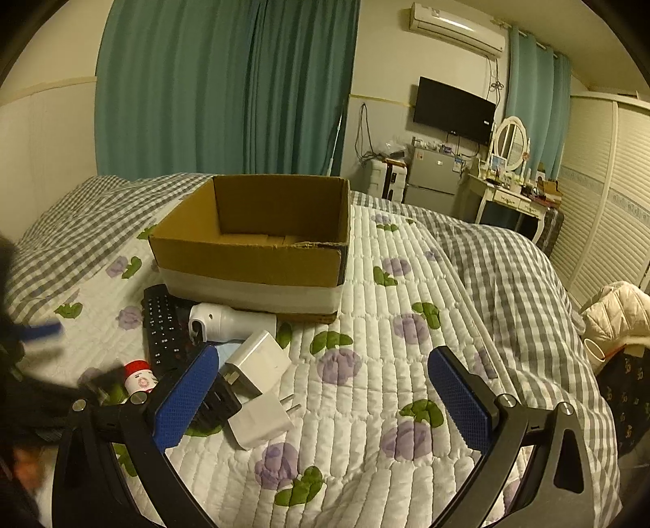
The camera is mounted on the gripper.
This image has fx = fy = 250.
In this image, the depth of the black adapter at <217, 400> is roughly 7 in.
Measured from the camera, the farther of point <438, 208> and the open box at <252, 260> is point <438, 208>.
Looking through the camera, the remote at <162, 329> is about 9 in away.
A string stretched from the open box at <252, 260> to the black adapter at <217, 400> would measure 5 in.
